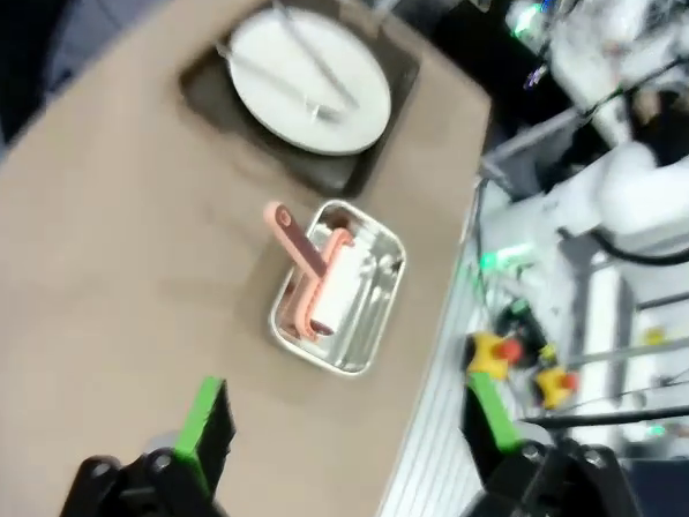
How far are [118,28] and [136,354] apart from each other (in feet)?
5.16

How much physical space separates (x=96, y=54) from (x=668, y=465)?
2175mm

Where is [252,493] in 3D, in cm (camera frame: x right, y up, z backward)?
(-10.1, -25.7, -40.1)

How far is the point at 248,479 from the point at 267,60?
543 millimetres

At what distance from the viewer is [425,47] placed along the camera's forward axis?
78.5 cm

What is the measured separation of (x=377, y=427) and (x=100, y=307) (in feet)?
1.17

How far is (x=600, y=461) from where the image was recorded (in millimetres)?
84

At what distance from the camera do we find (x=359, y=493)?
18.09 inches

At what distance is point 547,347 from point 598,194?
37.5 centimetres

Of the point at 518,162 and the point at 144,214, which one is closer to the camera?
the point at 144,214

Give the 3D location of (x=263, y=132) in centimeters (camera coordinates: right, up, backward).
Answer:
(-10.7, 16.8, -53.2)

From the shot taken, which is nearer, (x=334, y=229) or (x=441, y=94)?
(x=334, y=229)

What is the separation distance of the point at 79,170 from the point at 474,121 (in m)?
0.70

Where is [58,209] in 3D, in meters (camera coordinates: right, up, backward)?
(-0.308, 0.055, -0.376)

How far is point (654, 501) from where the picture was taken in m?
0.63

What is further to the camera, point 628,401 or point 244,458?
point 628,401

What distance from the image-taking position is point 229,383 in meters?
0.42

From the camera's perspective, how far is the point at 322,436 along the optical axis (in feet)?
1.51

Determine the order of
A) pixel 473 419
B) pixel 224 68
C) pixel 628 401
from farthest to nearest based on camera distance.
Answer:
pixel 628 401
pixel 224 68
pixel 473 419

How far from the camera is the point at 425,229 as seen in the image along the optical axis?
62.7 cm

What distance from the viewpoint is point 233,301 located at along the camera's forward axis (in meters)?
0.45

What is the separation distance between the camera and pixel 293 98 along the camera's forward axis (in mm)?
552

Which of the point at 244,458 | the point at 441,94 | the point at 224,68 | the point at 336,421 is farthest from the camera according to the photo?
the point at 441,94
